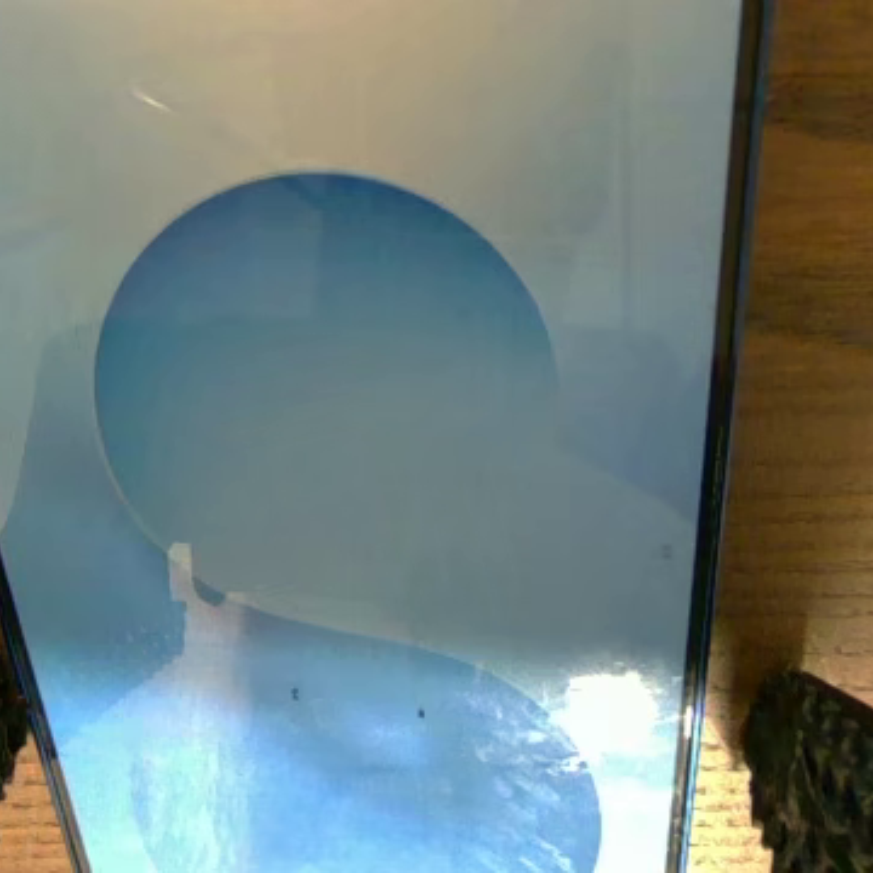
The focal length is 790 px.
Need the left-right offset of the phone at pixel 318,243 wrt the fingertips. left by 0.5 centimetres
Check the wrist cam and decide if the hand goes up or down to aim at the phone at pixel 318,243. up
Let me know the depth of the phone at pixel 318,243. 6.9 centimetres
